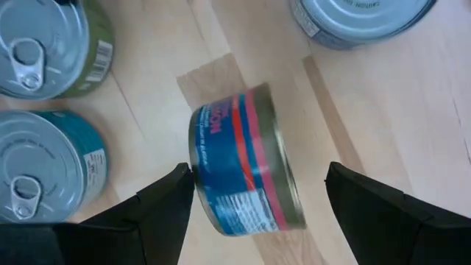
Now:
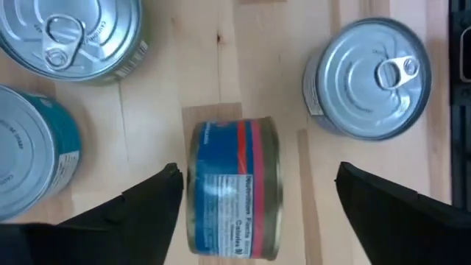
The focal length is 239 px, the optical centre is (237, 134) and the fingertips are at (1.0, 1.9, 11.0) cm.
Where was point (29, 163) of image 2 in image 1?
[64, 169]
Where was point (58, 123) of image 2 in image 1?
[74, 128]
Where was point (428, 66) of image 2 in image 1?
out of view
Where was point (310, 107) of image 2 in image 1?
[306, 28]
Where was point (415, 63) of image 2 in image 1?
out of view
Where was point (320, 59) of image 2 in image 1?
out of view
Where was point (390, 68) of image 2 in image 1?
out of view
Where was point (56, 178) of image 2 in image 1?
[89, 176]
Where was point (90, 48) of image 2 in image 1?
[55, 62]
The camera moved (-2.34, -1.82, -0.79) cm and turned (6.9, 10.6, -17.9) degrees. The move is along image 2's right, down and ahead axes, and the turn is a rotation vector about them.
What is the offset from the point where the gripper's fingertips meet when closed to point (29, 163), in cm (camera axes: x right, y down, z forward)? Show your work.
Match in image 1: (64, 169)
Lens distortion: small
With the camera's turn undone = (64, 169) rotated by (-6.9, -10.6, 17.9) degrees = (-25, 134)
Shift in x = -25 − 29 = -54 px
Pixels from centre = -25 − 237 = -262 px
Depth = (focal length × move right − pixels from centre × move ahead) ÷ shift = (239 × (-2.34) − (-262) × (-0.79)) ÷ (-54) = (-559.26 − 206.98) ÷ (-54) = -766.24 ÷ (-54) = 14.2 cm
Right of the camera ≈ -12.6 cm
Down from the camera ≈ 1.8 cm
From the fingertips = (right, down, depth) − fingertips = (-12.6, 1.8, 14.2) − (1.0, 1.9, 11.0) = (-13.6, -0.1, 3.2) cm
Between the fingers? no
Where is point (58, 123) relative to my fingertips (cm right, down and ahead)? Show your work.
Match in image 1: (74, 128)
Lens distortion: small
With the camera's turn undone = (74, 128) rotated by (-6.9, -10.6, 17.9) degrees = (9, 93)
Shift in x = 9 − 58 = -49 px
Pixels from centre = 9 − 237 = -228 px
Depth = (focal length × move right − pixels from centre × move ahead) ÷ shift = (239 × (-2.34) − (-228) × (-0.79)) ÷ (-49) = (-559.26 − 180.12) ÷ (-49) = -739.38 ÷ (-49) = 15.1 cm
Right of the camera ≈ -11.5 cm
Down from the camera ≈ -0.7 cm
From the fingertips = (right, down, depth) − fingertips = (-11.5, -0.7, 15.1) − (1.0, 1.9, 11.0) = (-12.5, -2.6, 4.1) cm
Between the fingers? no
